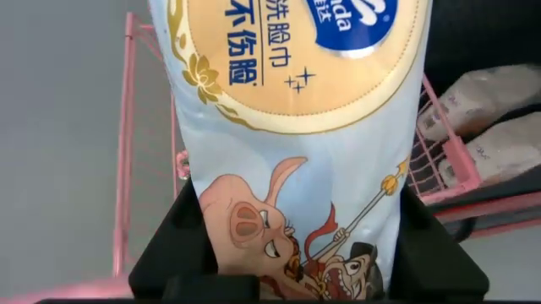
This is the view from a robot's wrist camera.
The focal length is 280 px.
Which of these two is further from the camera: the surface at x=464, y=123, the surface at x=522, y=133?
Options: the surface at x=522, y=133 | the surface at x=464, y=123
the surface at x=464, y=123
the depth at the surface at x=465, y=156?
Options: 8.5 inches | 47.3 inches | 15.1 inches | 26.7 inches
15.1 inches
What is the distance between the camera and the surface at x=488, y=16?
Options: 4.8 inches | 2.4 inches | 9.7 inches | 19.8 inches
19.8 inches
